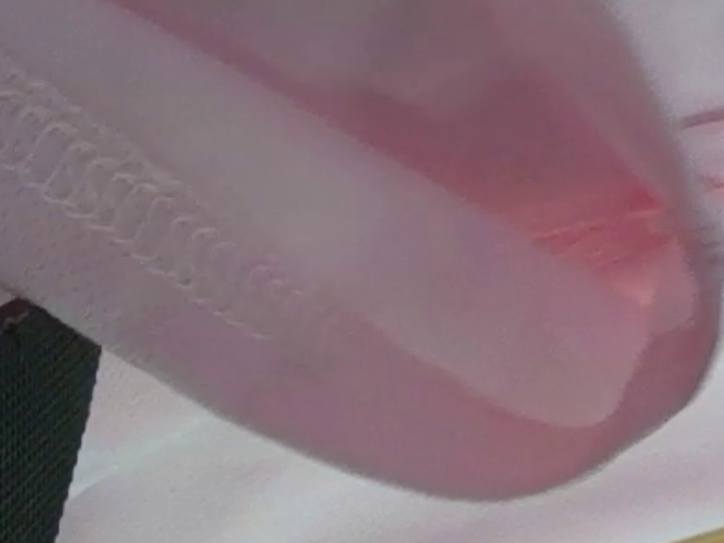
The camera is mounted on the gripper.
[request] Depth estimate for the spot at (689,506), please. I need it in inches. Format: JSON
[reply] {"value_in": 11}
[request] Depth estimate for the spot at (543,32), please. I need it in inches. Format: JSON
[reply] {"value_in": 6}
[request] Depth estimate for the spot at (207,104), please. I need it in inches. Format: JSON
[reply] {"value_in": 5}
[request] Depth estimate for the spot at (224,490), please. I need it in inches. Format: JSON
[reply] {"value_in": 8}
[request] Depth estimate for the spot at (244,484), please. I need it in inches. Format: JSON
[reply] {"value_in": 8}
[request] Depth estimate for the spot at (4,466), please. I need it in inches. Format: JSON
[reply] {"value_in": 5}
